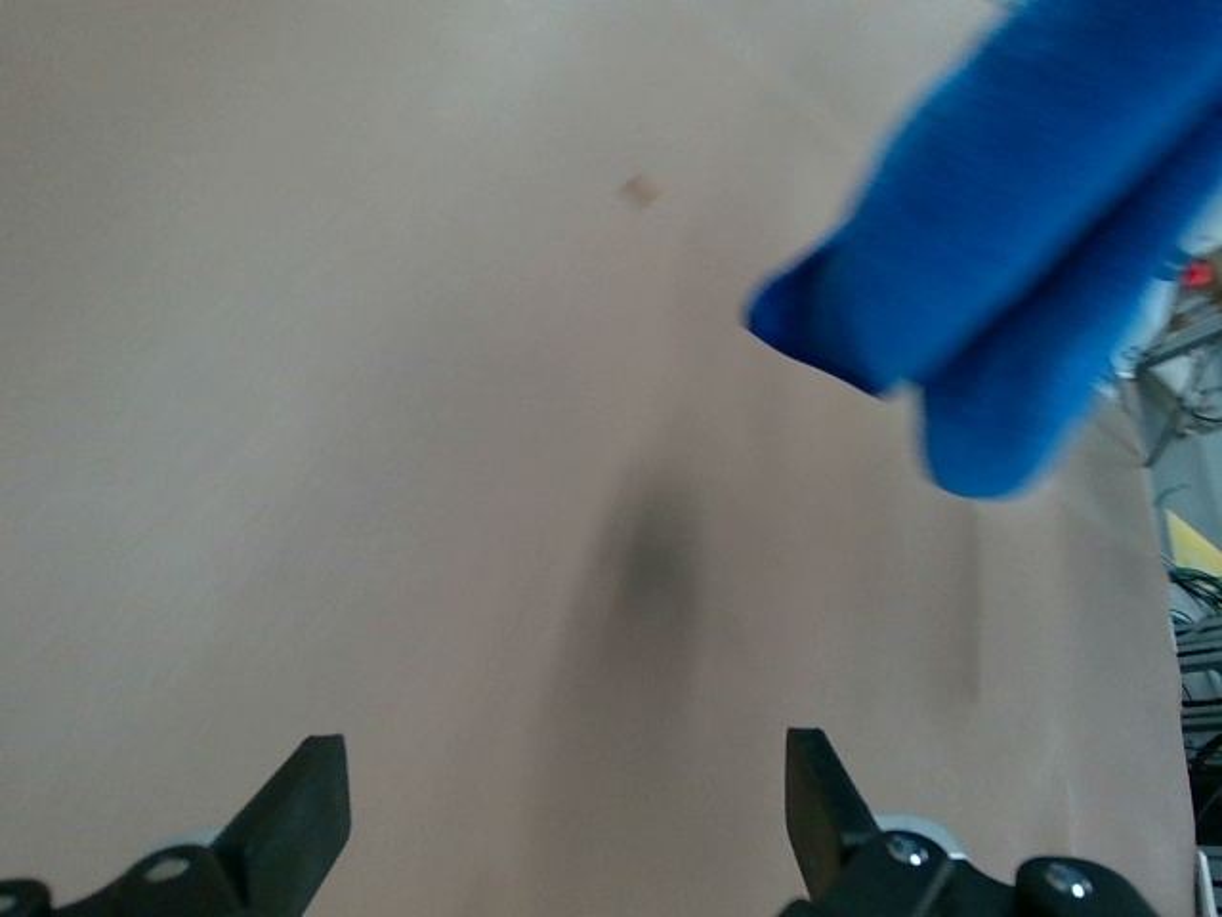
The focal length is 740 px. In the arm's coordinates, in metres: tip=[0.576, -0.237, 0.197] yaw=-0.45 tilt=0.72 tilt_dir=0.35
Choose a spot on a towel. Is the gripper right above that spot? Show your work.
Towel: pixel (1012, 306)
Spot straight below the gripper: (355, 766)
Gap right in the image: about 0.163 m
Gap up in the image: about 0.152 m
Image right, in the arm's axes = (cos(yaw), sin(yaw)) = (cos(-0.45), sin(-0.45)) = (0.900, -0.435)
Image up, in the arm's axes = (-sin(yaw), cos(yaw)) = (0.435, 0.900)
Move = gap right * image right + gap up * image up = 0.163 * (0.900, -0.435) + 0.152 * (0.435, 0.900) = (0.213, 0.066) m
New position = tip + move = (0.576, -0.237) + (0.213, 0.066) = (0.789, -0.171) m
Distance to move = sqrt(0.213^2 + 0.066^2) = 0.223 m
Lined up (within 0.02 m)? 0.223 >= 0.02, so no
